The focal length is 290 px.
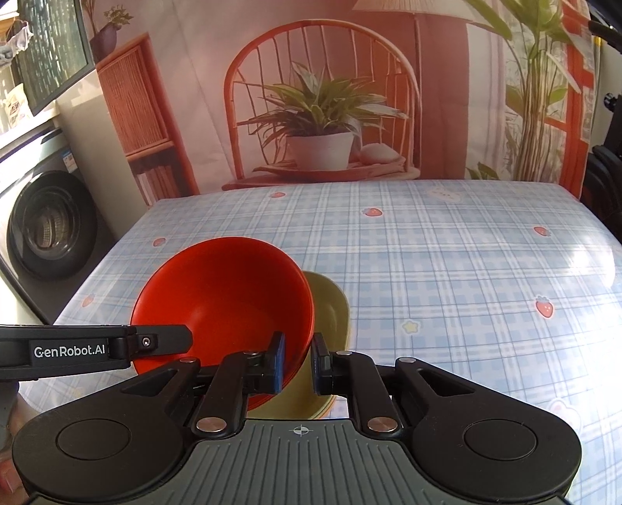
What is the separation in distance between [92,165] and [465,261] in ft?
4.98

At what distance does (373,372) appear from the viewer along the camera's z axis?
0.08m

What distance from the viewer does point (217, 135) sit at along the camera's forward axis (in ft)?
1.96

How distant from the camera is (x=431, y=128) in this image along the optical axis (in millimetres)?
523

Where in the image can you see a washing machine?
[47, 229]

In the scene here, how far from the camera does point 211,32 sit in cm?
42.5

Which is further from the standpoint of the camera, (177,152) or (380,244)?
(177,152)

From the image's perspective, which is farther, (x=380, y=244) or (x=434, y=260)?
(x=380, y=244)

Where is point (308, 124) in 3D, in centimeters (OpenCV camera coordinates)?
(2.2, -30.5, 55.5)

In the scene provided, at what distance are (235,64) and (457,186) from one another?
49.6cm

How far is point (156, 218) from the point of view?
548 millimetres

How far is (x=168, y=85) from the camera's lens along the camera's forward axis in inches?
20.13

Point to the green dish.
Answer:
[330, 310]

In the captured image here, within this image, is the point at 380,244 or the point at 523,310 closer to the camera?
the point at 523,310

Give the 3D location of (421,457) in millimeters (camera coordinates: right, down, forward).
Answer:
(24, 36, 44)

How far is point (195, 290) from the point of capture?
0.19 m

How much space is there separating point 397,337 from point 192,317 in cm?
18.0

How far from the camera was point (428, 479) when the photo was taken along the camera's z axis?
0.125 feet

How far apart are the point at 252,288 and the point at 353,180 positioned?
0.51 m
